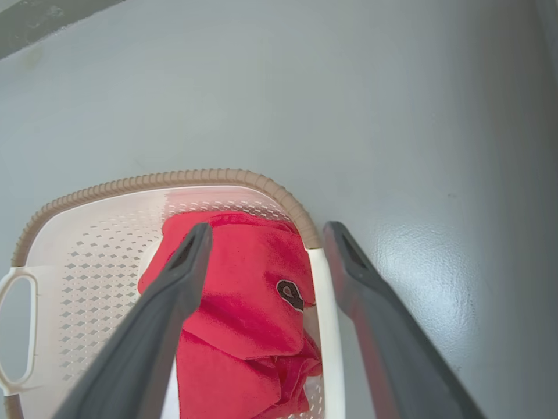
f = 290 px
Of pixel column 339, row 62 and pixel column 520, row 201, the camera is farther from pixel column 339, row 62.
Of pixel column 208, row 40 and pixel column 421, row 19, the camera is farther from pixel column 208, row 40.
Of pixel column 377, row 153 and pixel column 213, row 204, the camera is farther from pixel column 377, row 153.
